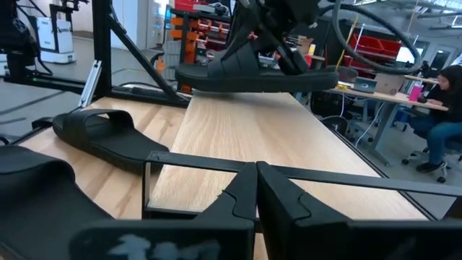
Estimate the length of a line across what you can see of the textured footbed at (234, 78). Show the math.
True size ≈ 25.3 cm
Opposite edges: (176, 76), (336, 83)
Size in the image = √((336 − 176)² + (83 − 76)²) = 160 px
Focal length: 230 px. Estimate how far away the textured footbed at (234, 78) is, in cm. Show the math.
Depth = focal length × true size / size in the image = 230 × 25.3 / 160 = 36.4 cm
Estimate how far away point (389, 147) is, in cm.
292.6
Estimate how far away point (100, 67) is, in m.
0.657
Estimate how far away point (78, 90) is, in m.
0.709
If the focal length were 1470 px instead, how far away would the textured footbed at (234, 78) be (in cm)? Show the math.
Depth = focal length × true size / size in the image = 1470 × 25.3 / 160 = 232.4 cm
